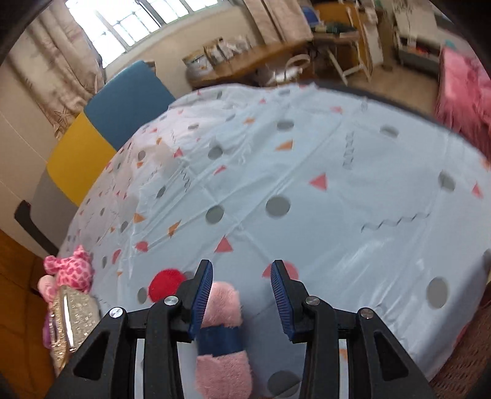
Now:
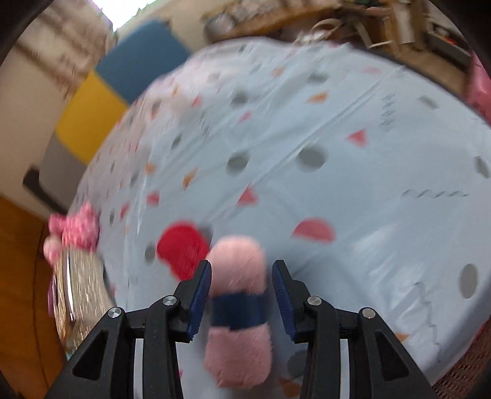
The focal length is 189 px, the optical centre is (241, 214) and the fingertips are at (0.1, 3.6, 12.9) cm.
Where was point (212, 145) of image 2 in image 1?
[193, 197]
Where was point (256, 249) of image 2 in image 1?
[231, 290]
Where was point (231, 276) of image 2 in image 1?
[212, 312]
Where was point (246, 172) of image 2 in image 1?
[222, 222]
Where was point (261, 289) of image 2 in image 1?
[238, 322]
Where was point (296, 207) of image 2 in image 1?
[266, 251]
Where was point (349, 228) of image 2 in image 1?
[312, 266]
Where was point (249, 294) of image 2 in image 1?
[227, 326]
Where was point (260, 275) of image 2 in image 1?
[236, 311]
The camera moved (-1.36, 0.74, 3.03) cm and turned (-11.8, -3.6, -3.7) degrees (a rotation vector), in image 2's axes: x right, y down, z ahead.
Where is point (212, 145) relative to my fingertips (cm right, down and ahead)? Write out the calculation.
Same point in image 1: (193, 197)
Lens distortion: small
Corrected for the turn = (193, 197) rotated by (11.8, 3.6, 3.7) degrees = (206, 154)
Shift in y = 154 - 145 = 9 px, too small to triangulate
Estimated depth ≈ 26.8 cm
Right of the camera ≈ -4.3 cm
Down from the camera ≈ -10.3 cm
From the fingertips = (right, down, depth) - fingertips = (-4.3, -10.3, 26.8) - (0.1, 3.6, 12.9) = (-4.4, -13.9, 13.9) cm
Between the fingers? no
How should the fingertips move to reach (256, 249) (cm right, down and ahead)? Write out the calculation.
Same point in image 1: (231, 290)
Lens distortion: too large to triangulate
Estimated depth ≈ 14.6 cm
Right of the camera = (x - centre x) · depth / focal length = (256 - 241) · 14.6 / 189 = 1.2 cm
Down from the camera = (y - centre y) · depth / focal length = (249 - 214) · 14.6 / 189 = 2.7 cm
From the fingertips = (right, down, depth) - fingertips = (1.2, 2.7, 14.6) - (0.1, 3.6, 12.9) = (1.1, -0.9, 1.7) cm
Between the fingers? no
